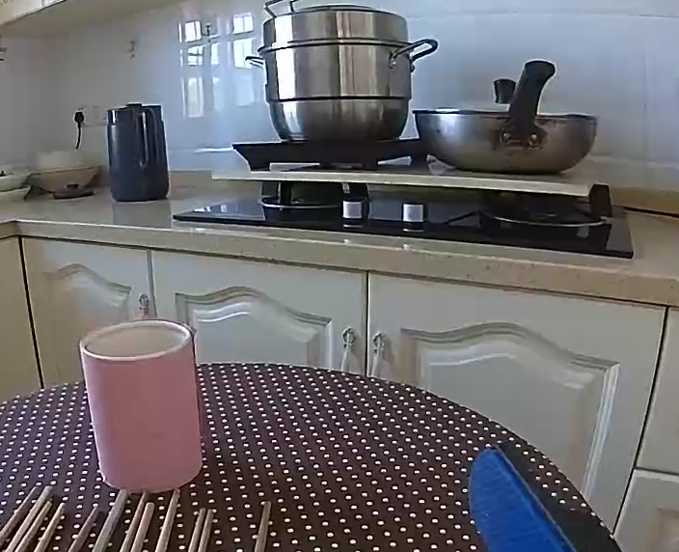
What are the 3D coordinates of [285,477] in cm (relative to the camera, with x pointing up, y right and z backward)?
(-15.2, -3.7, -43.5)

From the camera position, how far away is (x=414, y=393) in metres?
0.57

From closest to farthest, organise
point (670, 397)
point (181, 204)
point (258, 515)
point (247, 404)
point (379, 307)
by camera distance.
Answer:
1. point (258, 515)
2. point (247, 404)
3. point (670, 397)
4. point (379, 307)
5. point (181, 204)

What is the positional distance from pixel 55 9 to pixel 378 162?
3.437 ft

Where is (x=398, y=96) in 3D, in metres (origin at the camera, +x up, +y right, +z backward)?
(0.322, 0.114, -1.044)

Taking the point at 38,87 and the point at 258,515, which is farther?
the point at 38,87

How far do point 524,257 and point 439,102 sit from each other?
671 mm

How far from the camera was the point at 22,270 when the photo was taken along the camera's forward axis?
1.19 metres

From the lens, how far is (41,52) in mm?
1720

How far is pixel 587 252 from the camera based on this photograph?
0.76 m

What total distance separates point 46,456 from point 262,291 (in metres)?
0.51

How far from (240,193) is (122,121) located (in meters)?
0.33

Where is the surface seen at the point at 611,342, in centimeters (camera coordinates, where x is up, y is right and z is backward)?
(-7.9, 34.3, -69.0)

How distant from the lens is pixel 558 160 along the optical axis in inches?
34.22

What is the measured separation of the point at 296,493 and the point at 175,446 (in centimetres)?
9.5

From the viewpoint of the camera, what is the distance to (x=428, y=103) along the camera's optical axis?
1310 mm

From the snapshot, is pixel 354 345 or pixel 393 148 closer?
pixel 354 345

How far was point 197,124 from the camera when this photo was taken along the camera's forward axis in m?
1.63

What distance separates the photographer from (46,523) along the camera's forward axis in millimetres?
352

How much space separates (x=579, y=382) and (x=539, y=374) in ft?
0.18

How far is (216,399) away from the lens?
1.834 feet

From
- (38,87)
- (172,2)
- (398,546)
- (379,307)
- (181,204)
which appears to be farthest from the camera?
(38,87)

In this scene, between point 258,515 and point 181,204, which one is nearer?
point 258,515
